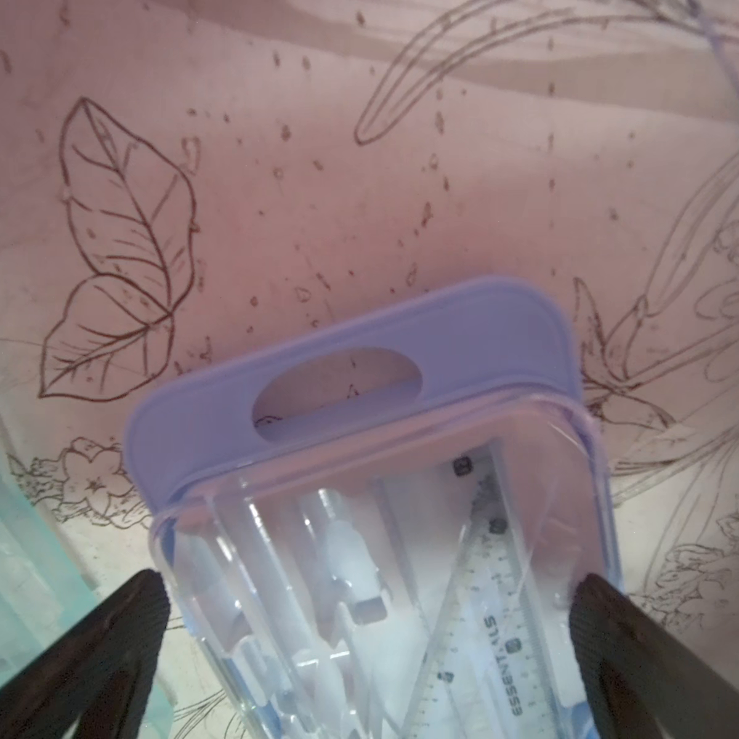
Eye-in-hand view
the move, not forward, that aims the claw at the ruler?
right 30 mm and down 37 mm
